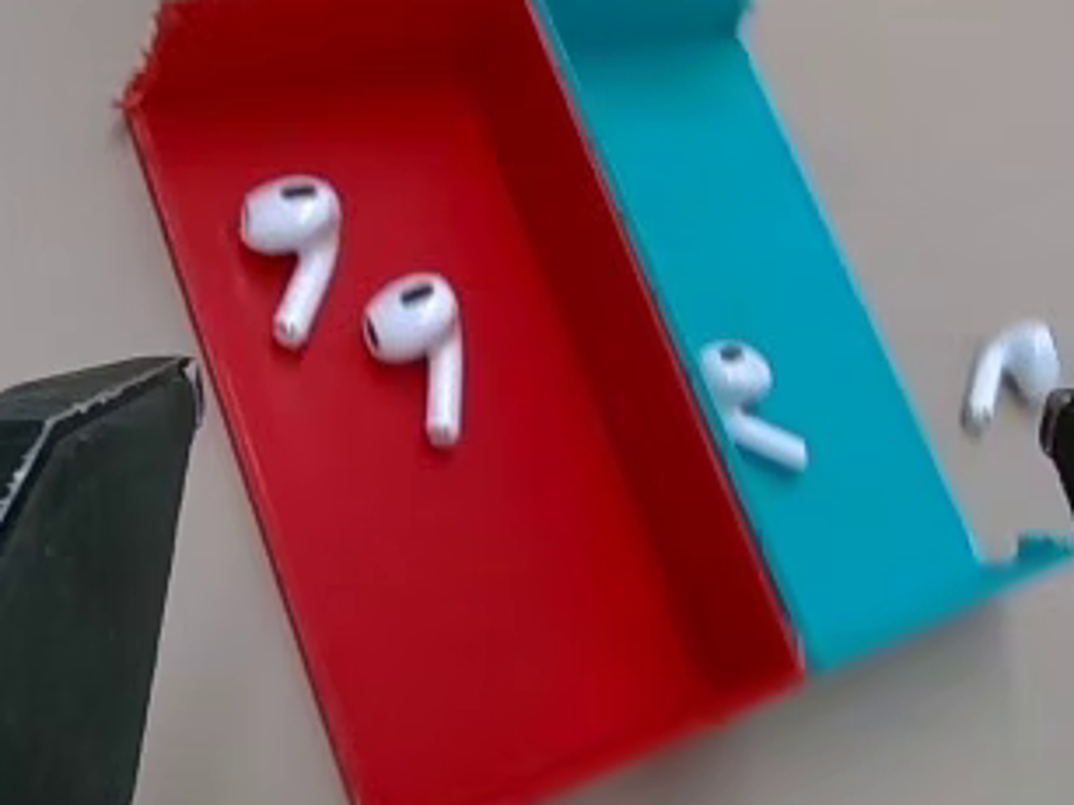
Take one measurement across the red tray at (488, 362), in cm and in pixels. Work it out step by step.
Actual size ≈ 7.9 cm
Edges: (238, 445), (656, 307)
Size in the image = sqrt((656 - 238)^2 + (445 - 307)^2) = 440 px
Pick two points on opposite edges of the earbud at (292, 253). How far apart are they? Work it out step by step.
Actual size ≈ 3.3 cm
Edges: (292, 176), (292, 348)
Size in the image = 348 - 176 = 172 px
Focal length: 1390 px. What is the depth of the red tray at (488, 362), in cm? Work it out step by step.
Depth = focal length * actual size / size in the image = 1390 * 7.9 / 440 = 25.0 cm
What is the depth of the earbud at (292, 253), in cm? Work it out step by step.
Depth = focal length * actual size / size in the image = 1390 * 3.3 / 172 = 26.7 cm
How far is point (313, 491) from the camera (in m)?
0.245
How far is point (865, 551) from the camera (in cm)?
28.4
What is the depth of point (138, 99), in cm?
25.7
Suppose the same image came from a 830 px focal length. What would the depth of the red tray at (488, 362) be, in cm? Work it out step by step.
Depth = focal length * actual size / size in the image = 830 * 7.9 / 440 = 14.9 cm
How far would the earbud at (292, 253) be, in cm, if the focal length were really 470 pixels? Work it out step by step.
Depth = focal length * actual size / size in the image = 470 * 3.3 / 172 = 9.0 cm
